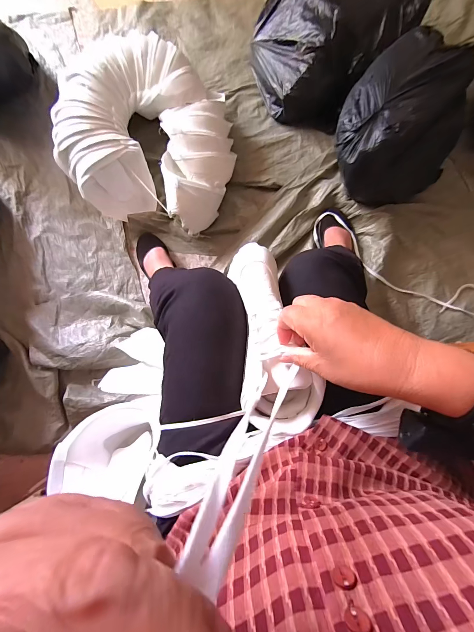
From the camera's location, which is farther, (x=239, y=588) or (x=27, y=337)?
(x=27, y=337)

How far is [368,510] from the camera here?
0.692 feet

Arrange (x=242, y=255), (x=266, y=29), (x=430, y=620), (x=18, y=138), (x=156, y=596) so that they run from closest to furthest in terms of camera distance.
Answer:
(x=156, y=596)
(x=430, y=620)
(x=242, y=255)
(x=266, y=29)
(x=18, y=138)

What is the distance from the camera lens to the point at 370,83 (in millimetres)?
681

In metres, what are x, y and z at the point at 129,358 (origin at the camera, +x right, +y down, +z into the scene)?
(-0.273, 0.108, 0.730)

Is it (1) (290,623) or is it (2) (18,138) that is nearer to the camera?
(1) (290,623)

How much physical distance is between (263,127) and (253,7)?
0.42 meters

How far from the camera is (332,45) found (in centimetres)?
74.6

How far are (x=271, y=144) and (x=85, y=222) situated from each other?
62.1cm

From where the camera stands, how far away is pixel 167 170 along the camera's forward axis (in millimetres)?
777

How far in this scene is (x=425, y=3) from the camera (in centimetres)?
74.3

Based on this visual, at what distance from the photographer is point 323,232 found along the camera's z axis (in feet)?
2.74

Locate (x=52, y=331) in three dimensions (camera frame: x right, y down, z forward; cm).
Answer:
(-51.9, 4.3, 81.3)

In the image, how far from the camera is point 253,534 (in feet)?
0.72

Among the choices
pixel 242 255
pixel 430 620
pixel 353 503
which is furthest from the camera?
pixel 242 255

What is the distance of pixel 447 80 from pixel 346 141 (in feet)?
0.84

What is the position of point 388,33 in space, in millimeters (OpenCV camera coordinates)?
(397, -741, 756)

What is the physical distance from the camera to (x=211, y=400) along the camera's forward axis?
35.1cm

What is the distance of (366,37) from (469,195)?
21.32 inches

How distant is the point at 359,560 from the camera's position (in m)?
0.18

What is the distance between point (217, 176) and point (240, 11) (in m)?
0.66

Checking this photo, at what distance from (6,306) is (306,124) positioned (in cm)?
103.7

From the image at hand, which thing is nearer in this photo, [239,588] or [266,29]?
[239,588]
